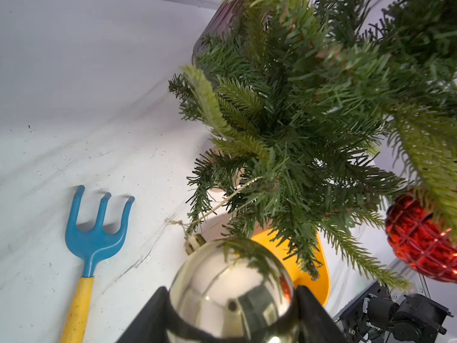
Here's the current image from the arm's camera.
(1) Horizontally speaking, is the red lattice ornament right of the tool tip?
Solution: Yes.
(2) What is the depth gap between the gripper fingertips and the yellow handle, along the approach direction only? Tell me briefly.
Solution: 9 cm forward.
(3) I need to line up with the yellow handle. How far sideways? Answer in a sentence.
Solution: My estimate is 20 cm to the left.
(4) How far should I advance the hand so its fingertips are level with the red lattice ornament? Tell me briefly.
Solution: 3 cm from the fingertips.
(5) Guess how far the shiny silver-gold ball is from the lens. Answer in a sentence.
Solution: The depth is 7 cm.
